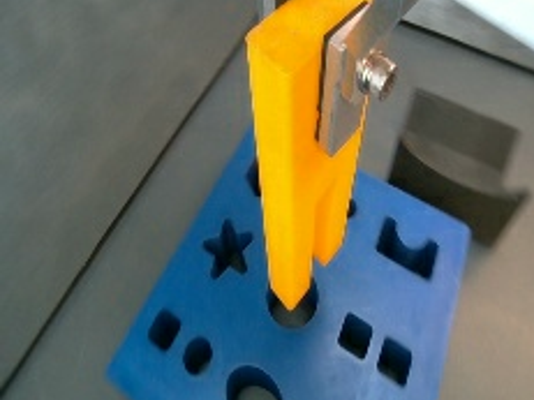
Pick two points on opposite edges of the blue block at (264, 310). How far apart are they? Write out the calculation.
Real size ≈ 22.7 cm
Edge pixels: (169, 262), (436, 396)
Size in pixels = √((436 − 169)² + (396 − 262)²) = 299 px
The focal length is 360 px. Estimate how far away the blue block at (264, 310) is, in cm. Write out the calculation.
Distance = focal length × real size ÷ size in pixels = 360 × 22.7 ÷ 299 = 27.3 cm
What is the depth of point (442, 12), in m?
0.51
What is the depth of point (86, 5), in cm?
36.6
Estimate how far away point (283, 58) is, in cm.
11.8
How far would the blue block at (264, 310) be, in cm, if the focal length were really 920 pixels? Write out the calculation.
Distance = focal length × real size ÷ size in pixels = 920 × 22.7 ÷ 299 = 69.8 cm
